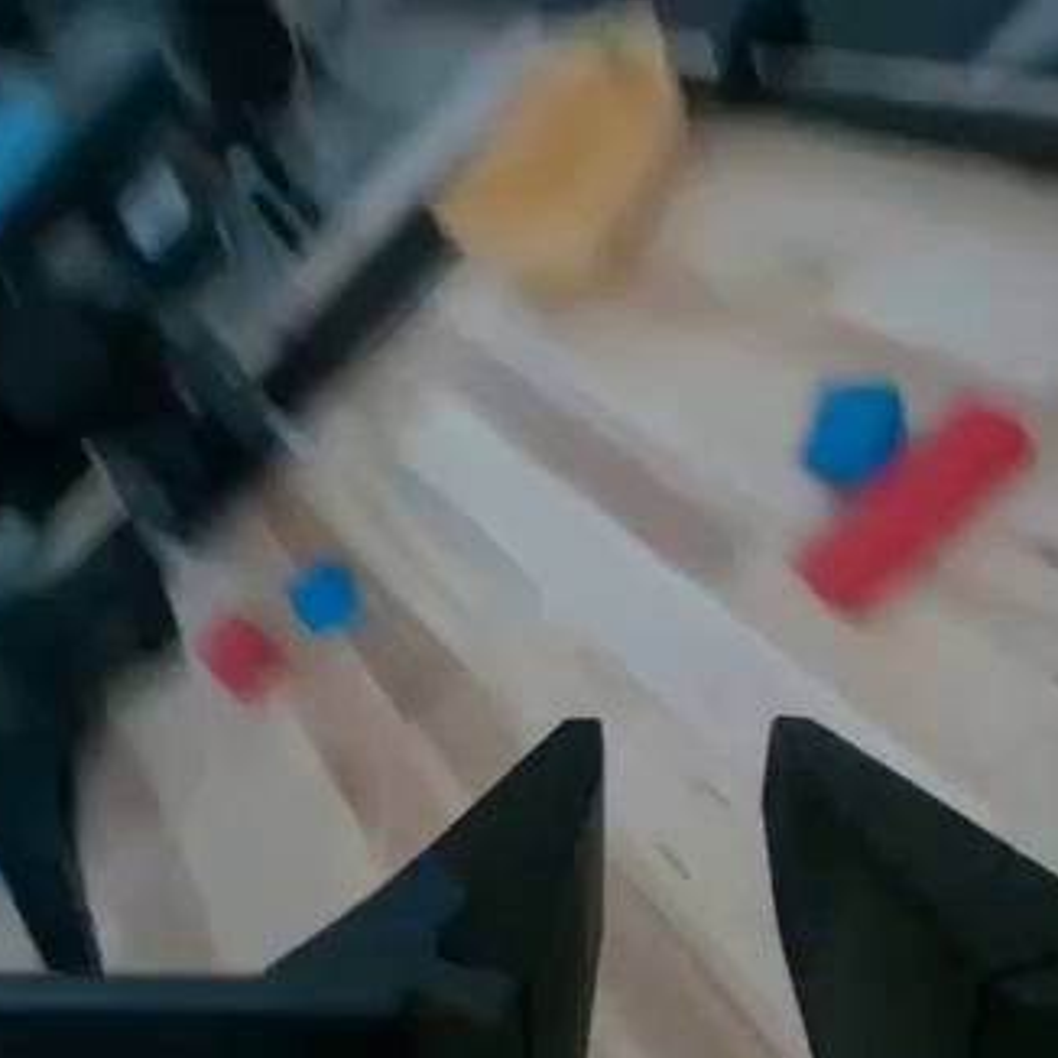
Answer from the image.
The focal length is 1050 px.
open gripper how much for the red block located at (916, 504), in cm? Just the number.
3.4
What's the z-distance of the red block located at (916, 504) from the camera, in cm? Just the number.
37.3
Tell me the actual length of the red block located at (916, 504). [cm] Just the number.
9.3
